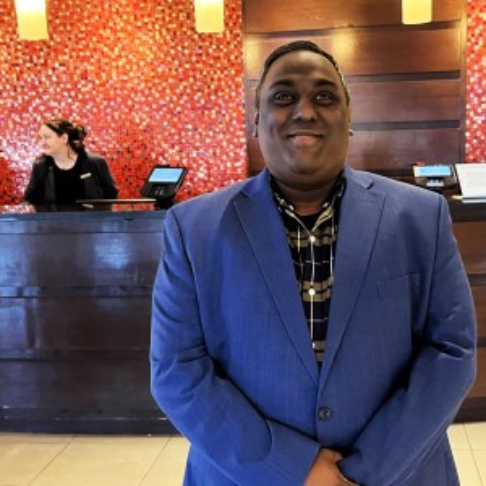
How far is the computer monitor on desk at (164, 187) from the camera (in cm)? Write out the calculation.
Endpoints: (175, 166), (157, 209)
Real size: about 25.0 cm
Apparent size = sqrt((175 - 157)^2 + (209 - 166)^2) = 47 px
Focal length: about 680 px
Distance from the camera = focal length * real size / apparent size = 680 * 25.0 / 47 = 361.7 cm
